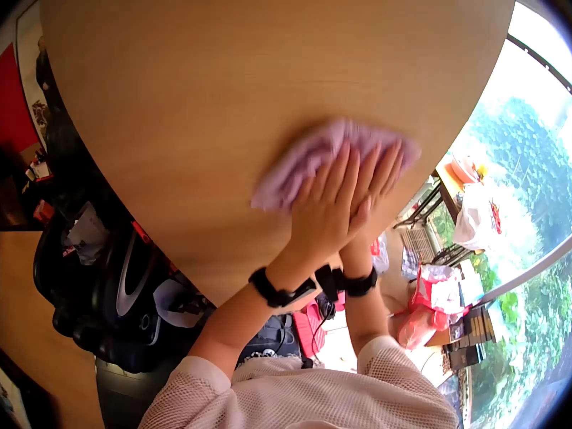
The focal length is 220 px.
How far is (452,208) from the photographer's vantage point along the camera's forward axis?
3.793 feet

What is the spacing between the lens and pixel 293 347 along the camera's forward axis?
119.8 centimetres

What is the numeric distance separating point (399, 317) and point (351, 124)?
1716 millimetres

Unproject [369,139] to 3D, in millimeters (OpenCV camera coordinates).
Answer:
(85, -76, 202)

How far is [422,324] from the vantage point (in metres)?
1.15

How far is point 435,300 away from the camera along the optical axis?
43.23 inches

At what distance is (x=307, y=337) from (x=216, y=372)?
1.19 m

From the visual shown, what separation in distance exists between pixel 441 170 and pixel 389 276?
93.0cm

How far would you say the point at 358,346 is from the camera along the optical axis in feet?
1.09

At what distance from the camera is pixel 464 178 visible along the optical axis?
120.2cm

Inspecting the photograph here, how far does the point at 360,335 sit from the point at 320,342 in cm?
111.3

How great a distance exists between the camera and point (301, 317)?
51.34 inches

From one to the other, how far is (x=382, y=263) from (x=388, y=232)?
21.27 inches

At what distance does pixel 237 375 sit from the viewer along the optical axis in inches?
14.87

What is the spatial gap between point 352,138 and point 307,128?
48 millimetres

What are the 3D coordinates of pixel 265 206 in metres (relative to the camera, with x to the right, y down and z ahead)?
(-0.028, -0.010, 0.292)

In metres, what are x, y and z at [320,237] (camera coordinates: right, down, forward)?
(0.043, 0.028, 0.274)

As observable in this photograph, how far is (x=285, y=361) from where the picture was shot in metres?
0.41
